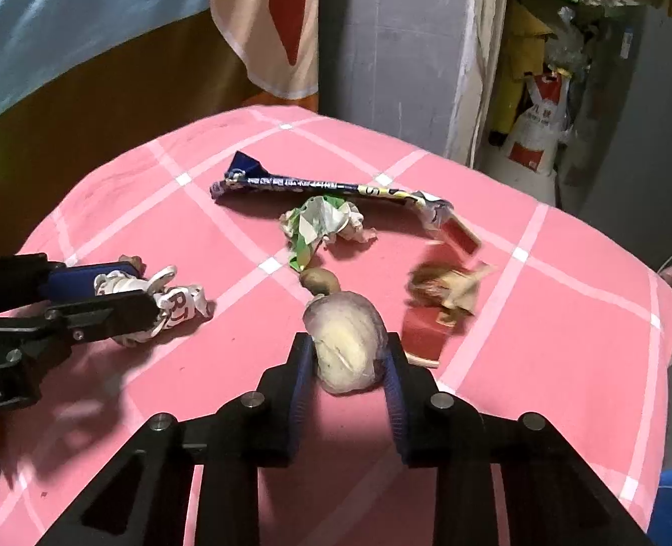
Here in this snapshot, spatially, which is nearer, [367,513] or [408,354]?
[367,513]

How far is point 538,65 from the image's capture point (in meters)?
0.864

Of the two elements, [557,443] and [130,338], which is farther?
[130,338]

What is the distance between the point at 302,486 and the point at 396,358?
0.058 m

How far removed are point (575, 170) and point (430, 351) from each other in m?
1.131

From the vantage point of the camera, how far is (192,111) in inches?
11.85

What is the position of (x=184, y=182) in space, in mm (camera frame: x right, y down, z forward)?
(-109, -64, 197)

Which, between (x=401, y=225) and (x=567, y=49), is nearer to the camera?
(x=401, y=225)

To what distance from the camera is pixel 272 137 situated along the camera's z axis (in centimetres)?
23.3

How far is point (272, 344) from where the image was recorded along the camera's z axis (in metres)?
0.132

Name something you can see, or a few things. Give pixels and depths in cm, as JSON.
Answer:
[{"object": "long blue wrapper", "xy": [305, 185], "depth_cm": 16.1}, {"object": "green-and-white crumpled wrapper", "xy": [320, 223], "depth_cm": 14.8}]

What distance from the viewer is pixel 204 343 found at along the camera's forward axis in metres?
0.130

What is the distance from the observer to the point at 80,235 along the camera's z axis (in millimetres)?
162

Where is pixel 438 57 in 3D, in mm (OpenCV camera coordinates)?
(172, -360, 404)

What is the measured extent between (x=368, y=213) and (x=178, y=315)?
0.123m

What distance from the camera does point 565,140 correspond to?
0.975m

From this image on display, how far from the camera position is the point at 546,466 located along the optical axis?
49 mm

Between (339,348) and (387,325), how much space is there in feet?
0.112
